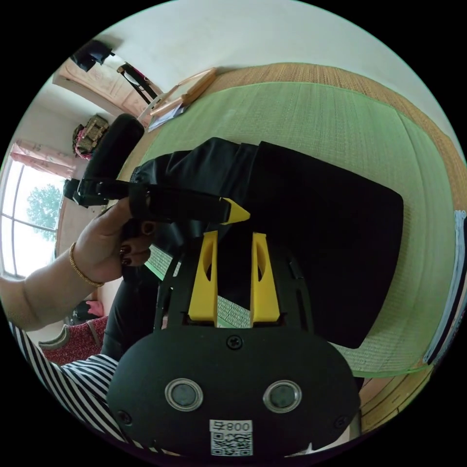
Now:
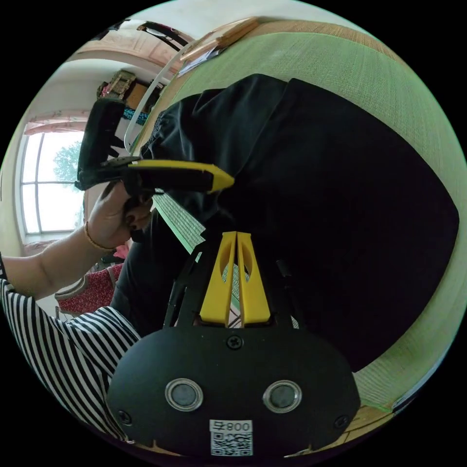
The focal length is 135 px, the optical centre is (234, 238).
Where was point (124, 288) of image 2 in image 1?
[114, 334]
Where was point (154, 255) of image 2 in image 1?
[141, 299]
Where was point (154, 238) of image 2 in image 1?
[139, 284]
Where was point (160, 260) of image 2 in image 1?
[147, 303]
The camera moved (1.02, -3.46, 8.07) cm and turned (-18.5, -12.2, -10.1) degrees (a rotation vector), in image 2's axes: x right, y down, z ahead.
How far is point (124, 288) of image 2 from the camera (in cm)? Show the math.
Same point in image 1: (114, 334)
Lens distortion: too large to triangulate
Depth ≈ 36.8 cm
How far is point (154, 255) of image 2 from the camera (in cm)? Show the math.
Same point in image 1: (141, 299)
Lens distortion: too large to triangulate
Depth ≈ 41.1 cm
